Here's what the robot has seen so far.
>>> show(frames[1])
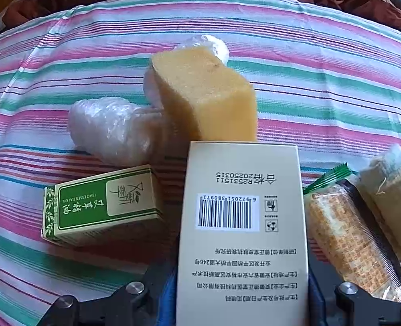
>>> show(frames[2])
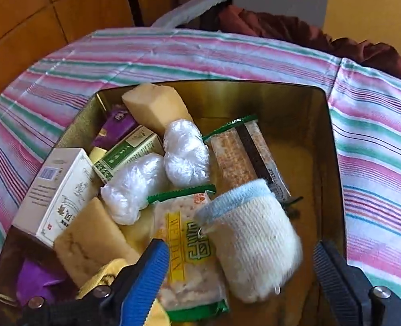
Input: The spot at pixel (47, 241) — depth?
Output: 18.0 centimetres.
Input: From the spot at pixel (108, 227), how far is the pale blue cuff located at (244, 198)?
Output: 10.8 centimetres.
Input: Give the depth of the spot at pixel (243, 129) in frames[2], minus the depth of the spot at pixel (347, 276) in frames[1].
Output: 13.4 centimetres.
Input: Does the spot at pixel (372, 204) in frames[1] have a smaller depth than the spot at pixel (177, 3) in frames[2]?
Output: Yes.
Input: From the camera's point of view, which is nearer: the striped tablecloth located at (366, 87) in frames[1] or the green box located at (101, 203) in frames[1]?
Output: The green box.
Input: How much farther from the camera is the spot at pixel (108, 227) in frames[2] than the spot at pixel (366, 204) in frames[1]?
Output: 5.9 centimetres.
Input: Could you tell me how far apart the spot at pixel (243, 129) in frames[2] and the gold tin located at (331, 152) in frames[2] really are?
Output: 8.9 centimetres.
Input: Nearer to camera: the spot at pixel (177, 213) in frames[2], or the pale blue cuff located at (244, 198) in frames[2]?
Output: The pale blue cuff located at (244, 198) in frames[2].
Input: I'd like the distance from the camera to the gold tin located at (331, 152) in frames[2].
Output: 17.1 centimetres.
